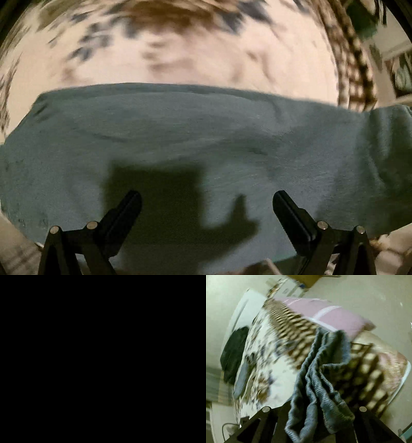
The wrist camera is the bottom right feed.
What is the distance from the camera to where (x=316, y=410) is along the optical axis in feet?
0.22

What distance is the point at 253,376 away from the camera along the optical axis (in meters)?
0.52

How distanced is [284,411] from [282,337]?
0.36m

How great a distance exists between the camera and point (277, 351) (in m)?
0.39

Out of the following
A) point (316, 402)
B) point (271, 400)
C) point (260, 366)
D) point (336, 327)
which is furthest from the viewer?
point (260, 366)

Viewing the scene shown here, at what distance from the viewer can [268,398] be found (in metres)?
0.36

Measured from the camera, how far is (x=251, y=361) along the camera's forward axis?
558 millimetres

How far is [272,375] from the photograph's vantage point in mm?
368

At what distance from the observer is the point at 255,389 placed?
473 mm

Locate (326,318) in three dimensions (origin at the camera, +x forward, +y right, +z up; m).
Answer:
(0.272, 0.054, 0.126)

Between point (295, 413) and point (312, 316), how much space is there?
309 millimetres

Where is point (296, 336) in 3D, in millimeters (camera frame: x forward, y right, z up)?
(323, -45, 78)

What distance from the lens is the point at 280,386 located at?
322mm

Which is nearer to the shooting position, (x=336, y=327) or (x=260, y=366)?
(x=336, y=327)

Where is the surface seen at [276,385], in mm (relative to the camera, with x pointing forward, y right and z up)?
(339, -127, -101)

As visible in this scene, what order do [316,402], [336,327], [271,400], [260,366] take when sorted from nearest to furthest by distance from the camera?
[316,402], [336,327], [271,400], [260,366]

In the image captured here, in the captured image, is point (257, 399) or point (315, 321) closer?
point (315, 321)

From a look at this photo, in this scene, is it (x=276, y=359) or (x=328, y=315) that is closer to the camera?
(x=328, y=315)

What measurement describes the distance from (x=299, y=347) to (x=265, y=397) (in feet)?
0.93

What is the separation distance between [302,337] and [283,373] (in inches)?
5.48

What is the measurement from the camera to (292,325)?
363 mm

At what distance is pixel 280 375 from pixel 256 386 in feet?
0.85

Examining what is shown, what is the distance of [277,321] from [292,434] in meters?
0.55
